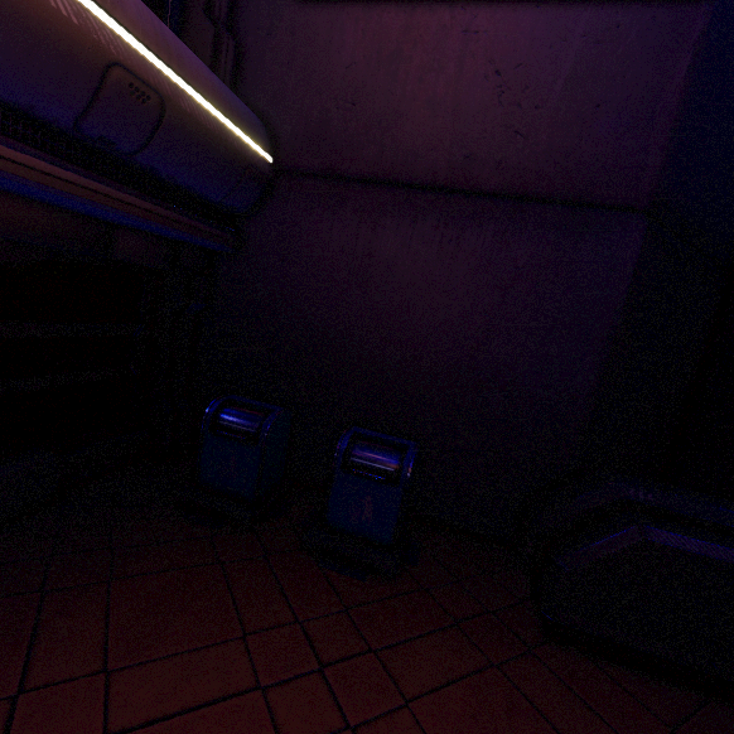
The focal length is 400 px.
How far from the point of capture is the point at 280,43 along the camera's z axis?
16.8 ft

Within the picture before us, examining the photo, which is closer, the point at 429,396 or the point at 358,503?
the point at 358,503

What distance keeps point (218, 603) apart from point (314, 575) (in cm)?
91

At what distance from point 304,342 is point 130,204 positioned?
2.47 m

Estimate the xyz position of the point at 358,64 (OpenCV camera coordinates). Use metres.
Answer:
(-0.10, -3.58, 4.93)

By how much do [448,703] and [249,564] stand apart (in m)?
2.01

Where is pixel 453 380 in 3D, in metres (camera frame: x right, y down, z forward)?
(1.06, 0.17, 5.00)

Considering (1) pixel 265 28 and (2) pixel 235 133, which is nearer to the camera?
(2) pixel 235 133

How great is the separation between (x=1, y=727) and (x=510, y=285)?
5360mm

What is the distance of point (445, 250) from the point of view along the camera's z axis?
4.89 meters

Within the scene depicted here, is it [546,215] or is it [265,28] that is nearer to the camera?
[546,215]

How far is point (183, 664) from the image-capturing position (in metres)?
2.62

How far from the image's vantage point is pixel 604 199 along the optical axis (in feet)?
14.7

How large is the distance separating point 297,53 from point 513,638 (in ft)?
22.2

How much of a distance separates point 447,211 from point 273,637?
4614 millimetres

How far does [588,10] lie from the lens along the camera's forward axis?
171 inches

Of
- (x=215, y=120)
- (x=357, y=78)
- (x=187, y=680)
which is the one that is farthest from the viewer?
(x=357, y=78)

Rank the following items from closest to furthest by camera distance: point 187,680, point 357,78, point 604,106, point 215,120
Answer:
1. point 187,680
2. point 215,120
3. point 604,106
4. point 357,78

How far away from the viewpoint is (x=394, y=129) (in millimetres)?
4900

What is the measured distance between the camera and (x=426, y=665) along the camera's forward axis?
3015 mm

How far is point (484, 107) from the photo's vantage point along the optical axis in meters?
4.65

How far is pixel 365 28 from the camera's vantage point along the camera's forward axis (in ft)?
16.0

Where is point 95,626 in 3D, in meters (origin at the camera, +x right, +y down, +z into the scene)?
(-1.94, 1.86, 2.77)
